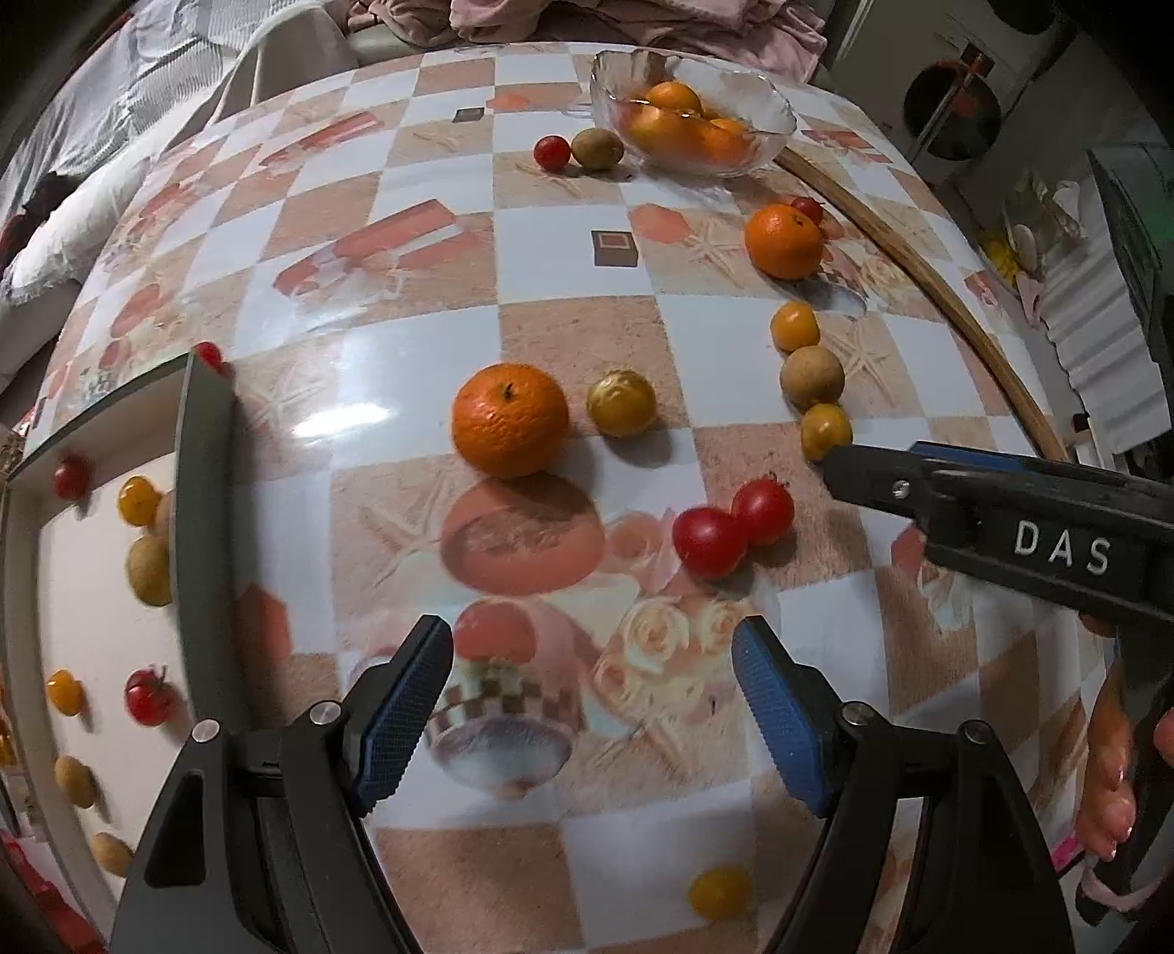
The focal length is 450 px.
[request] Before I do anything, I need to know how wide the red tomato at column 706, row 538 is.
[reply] 0.9 in
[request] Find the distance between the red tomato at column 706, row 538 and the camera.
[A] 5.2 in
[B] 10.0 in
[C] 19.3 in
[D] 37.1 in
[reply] A
